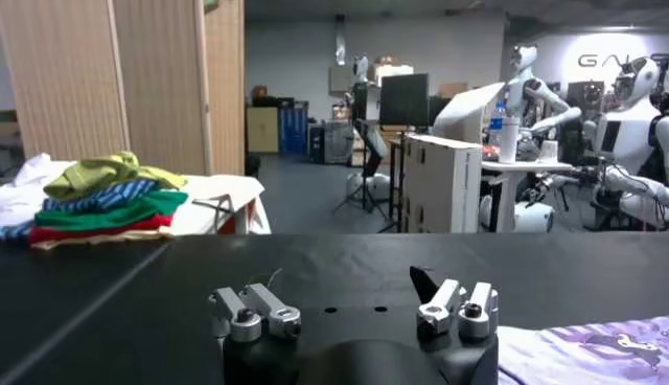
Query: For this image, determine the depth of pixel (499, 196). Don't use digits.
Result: Two hundred thirty-two centimetres
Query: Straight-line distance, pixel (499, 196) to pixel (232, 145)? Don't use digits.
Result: One hundred eighty-six centimetres
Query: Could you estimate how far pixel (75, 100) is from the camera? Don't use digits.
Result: One hundred eighty-four centimetres
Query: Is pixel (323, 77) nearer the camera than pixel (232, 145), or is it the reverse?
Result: Pixel (232, 145)
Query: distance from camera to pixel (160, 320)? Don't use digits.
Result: Thirty-eight centimetres
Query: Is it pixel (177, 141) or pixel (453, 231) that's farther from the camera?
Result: Pixel (177, 141)
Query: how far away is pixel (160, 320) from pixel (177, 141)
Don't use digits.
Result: One hundred eighty-five centimetres
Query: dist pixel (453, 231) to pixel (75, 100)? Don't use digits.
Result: Two hundred four centimetres
